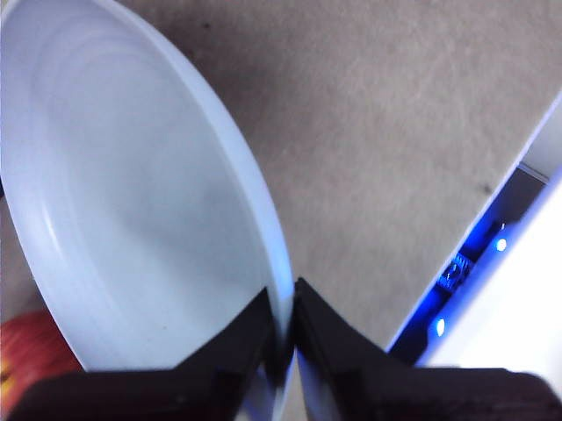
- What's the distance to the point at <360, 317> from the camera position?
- about 29.8 cm
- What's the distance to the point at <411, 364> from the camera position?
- about 29.7 cm
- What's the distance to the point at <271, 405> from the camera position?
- about 10.3 cm
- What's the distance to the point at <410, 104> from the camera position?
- about 29.2 cm
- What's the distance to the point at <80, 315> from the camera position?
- about 20.3 cm
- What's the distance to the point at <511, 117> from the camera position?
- about 27.8 cm
